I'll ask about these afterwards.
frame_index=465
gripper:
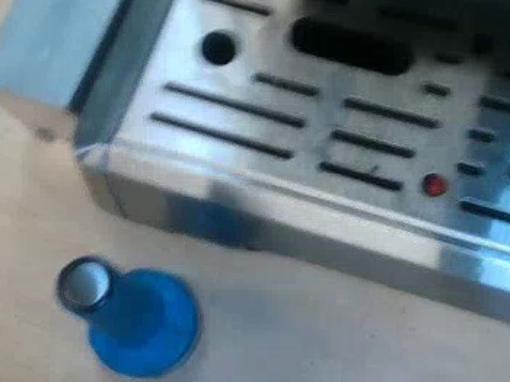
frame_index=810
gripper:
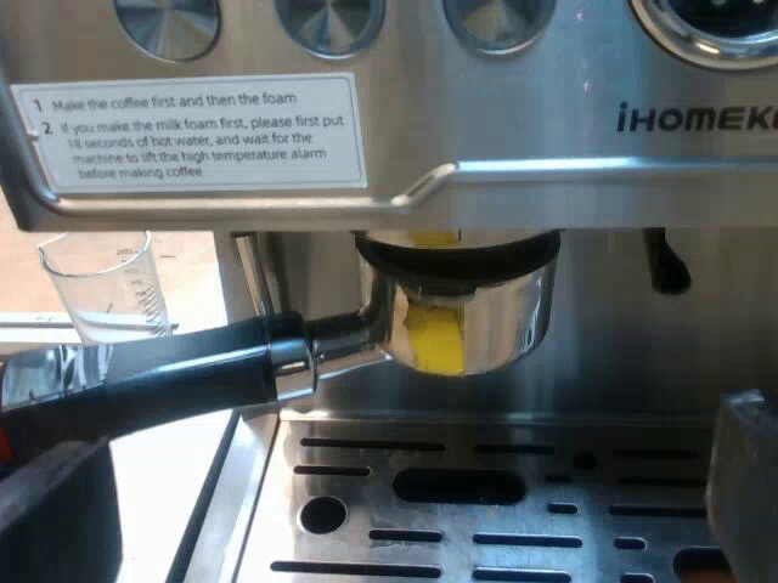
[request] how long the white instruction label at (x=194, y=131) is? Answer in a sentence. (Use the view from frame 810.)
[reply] The length of the white instruction label at (x=194, y=131) is about 6.9 centimeters.
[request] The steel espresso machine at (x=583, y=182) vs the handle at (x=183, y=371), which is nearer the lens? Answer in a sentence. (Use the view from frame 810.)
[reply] For the steel espresso machine at (x=583, y=182) versus the handle at (x=183, y=371), closer to the camera is the steel espresso machine.
